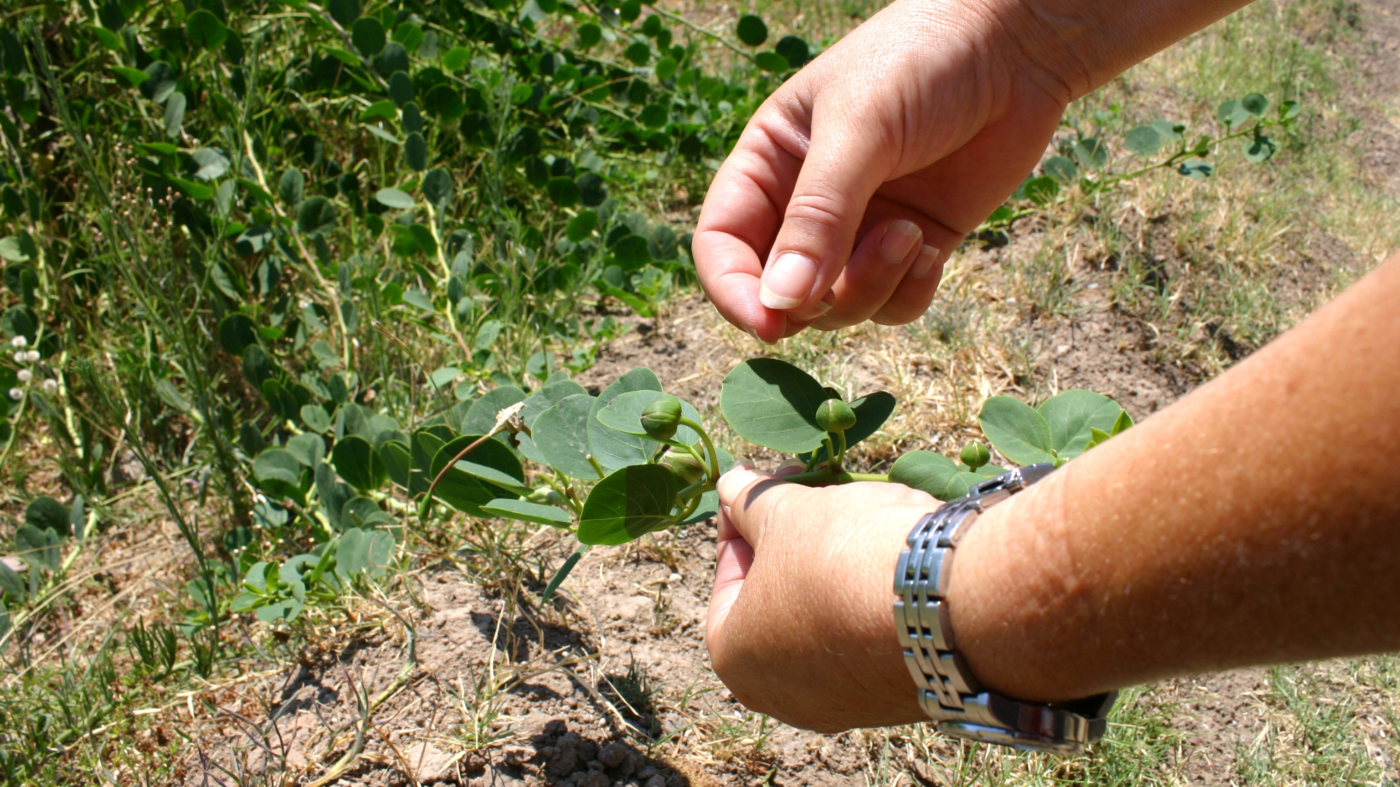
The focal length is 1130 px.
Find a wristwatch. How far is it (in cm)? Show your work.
Pixel: (939, 640)
Endpoints: (926, 517), (1018, 747)
Span in the image = √((1018 − 926)² + (747 − 517)²) = 248 px
Real span ≈ 6.3 cm
Depth = focal length × real span / span in the image = 1130 × 6.3 / 248 = 28.7 cm
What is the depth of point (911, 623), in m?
0.289
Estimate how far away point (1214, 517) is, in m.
0.235
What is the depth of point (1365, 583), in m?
0.223
